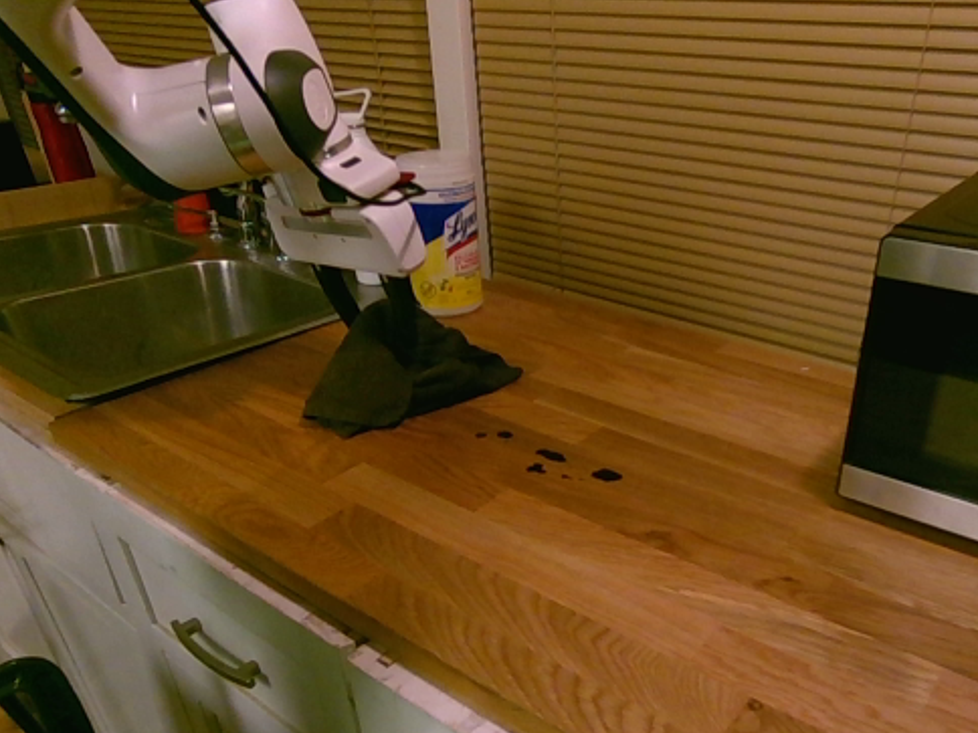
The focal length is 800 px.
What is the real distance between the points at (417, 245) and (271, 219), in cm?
19.0
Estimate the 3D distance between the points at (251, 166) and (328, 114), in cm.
8.2
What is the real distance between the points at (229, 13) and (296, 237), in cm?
23.0
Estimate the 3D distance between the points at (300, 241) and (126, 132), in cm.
23.1
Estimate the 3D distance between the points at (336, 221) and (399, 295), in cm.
9.3
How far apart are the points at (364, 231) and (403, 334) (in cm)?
12.0
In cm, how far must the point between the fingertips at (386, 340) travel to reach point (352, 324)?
4.6
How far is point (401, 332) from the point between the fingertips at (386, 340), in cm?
5.6
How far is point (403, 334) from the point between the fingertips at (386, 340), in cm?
5.6
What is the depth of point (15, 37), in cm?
52.3
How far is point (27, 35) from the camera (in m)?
0.520
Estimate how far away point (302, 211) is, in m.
0.794
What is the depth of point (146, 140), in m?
0.632
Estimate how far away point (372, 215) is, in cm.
74.4
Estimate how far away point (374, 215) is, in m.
0.745
